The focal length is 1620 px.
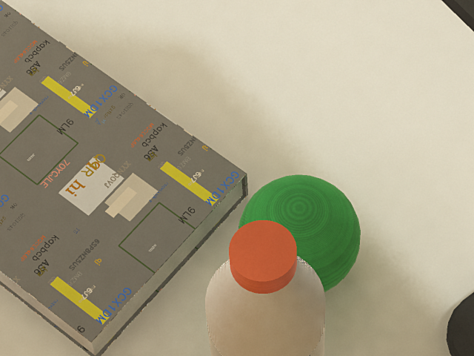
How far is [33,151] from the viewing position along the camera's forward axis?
91.7 cm

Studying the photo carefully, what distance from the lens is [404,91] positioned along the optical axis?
0.958 m

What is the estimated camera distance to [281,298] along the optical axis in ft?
2.377

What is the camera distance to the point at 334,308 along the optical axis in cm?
89.3

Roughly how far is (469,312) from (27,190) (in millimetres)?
254

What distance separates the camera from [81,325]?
34.05 inches

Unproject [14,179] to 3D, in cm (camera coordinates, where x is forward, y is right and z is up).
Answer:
(90.9, -12.5, -0.1)

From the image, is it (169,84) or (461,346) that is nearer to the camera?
(461,346)

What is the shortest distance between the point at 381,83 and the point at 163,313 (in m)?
0.194

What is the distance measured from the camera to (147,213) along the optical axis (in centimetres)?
89.6

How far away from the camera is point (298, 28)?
98.2 cm

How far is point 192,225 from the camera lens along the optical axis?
2.924 ft

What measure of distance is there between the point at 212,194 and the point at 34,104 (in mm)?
120

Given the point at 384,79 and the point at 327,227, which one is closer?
the point at 327,227

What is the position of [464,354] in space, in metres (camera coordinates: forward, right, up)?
(0.867, 0.122, -0.095)

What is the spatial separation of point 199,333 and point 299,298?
16.6 centimetres

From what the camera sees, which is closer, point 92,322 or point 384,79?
point 92,322
